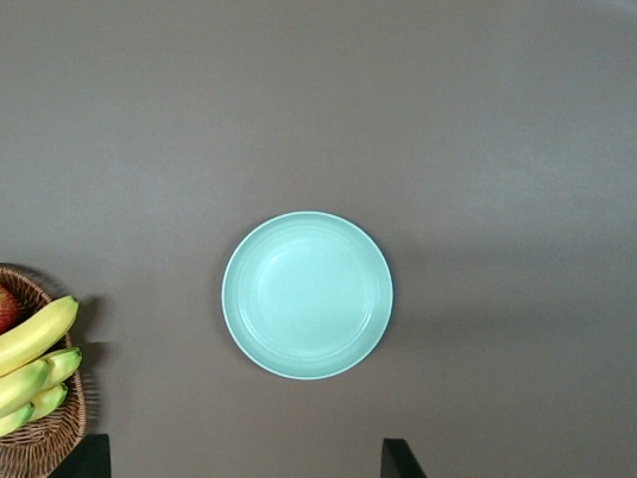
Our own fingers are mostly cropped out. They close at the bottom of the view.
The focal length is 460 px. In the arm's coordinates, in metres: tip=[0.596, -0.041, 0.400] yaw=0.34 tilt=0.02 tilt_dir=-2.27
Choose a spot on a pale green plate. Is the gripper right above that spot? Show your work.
Pale green plate: at (308, 290)
Where the gripper would land: (274, 309)
Error right in the image ~ 0.041 m
Error up in the image ~ 0.023 m
Image right, in the arm's axes = (cos(yaw), sin(yaw)) = (cos(0.34), sin(0.34)) = (0.943, 0.333)
Image up, in the arm's axes = (-sin(yaw), cos(yaw)) = (-0.333, 0.943)
Move = error right * image right + error up * image up = 0.041 * (0.943, 0.333) + 0.023 * (-0.333, 0.943) = (0.031, 0.035) m
Target = tip + move = (0.596, -0.041) + (0.031, 0.035) = (0.627, -0.006) m
Length of the move = sqrt(0.031**2 + 0.035**2) = 0.047 m
Lined up (within 0.02 m)? 0.047 >= 0.02, so no
